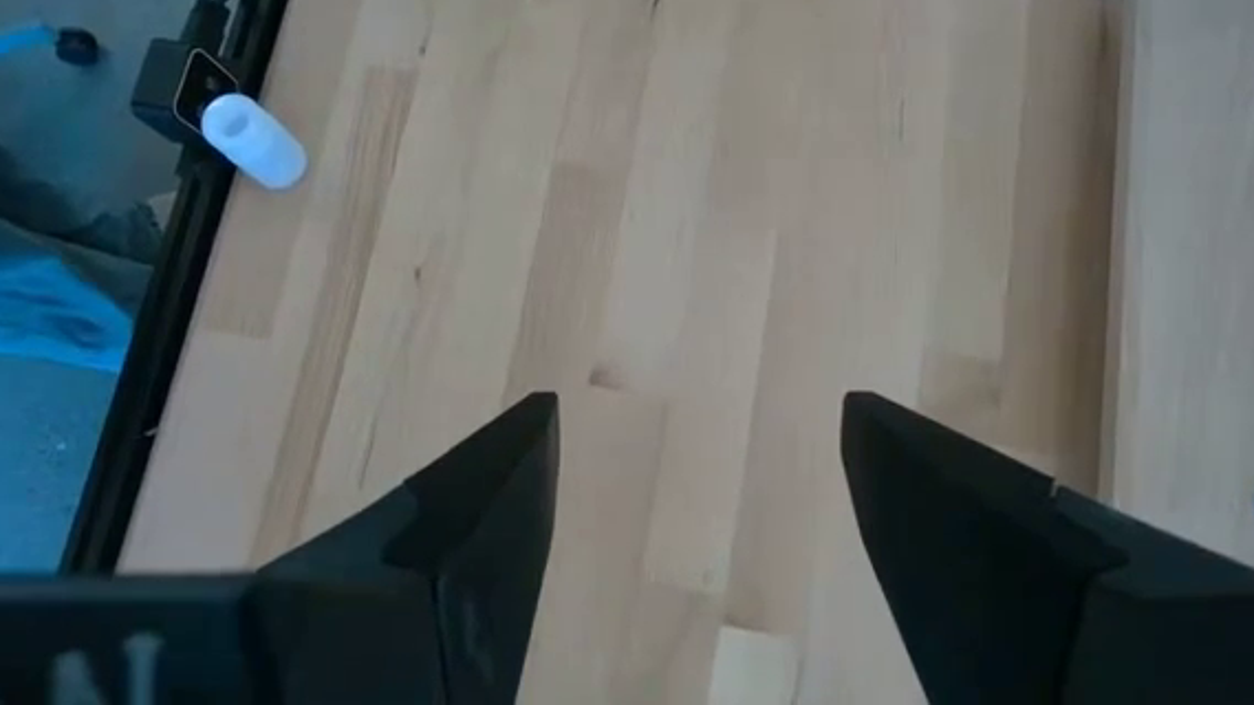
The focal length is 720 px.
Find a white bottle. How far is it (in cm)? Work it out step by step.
Location: (241, 131)
Opposite edges: (210, 104), (298, 177)
Size in pixels = sqrt((298 - 210)^2 + (177 - 104)^2) = 114 px
True size: about 6.4 cm
Distance from the camera = focal length * true size / size in pixels = 720 * 6.4 / 114 = 40.4 cm
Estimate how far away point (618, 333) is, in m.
0.417
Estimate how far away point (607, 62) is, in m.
0.450
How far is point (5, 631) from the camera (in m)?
0.034
